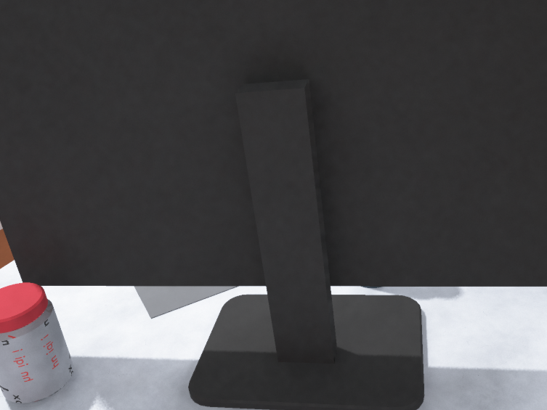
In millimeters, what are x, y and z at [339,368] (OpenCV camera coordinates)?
(62, 154, 576)

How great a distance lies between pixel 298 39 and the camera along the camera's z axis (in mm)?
476

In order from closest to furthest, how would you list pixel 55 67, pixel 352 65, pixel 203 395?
pixel 352 65
pixel 55 67
pixel 203 395

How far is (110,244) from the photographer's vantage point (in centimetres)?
60.2

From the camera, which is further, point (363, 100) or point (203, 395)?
point (203, 395)

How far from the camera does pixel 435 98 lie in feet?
1.563

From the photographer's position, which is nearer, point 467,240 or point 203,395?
point 467,240

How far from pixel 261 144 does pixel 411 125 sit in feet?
0.399

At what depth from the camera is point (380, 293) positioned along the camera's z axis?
2.270 feet

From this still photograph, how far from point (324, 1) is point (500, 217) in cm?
22.9

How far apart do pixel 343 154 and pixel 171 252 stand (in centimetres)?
19.8

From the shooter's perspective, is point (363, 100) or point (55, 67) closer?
point (363, 100)

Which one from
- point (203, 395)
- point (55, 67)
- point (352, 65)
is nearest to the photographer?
point (352, 65)

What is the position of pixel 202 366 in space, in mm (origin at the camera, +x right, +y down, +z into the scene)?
(-70, 160, 604)

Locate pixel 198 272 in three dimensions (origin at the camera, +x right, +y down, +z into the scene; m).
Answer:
(-0.073, 0.066, 0.597)

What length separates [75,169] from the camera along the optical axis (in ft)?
1.869

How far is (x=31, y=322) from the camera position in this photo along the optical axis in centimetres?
57.3

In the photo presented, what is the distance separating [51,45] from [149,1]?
98mm

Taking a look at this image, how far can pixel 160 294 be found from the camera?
0.745 metres

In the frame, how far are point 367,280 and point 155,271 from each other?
0.209 meters

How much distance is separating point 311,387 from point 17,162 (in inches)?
13.65

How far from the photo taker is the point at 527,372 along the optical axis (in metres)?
0.554

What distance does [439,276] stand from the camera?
1.797ft
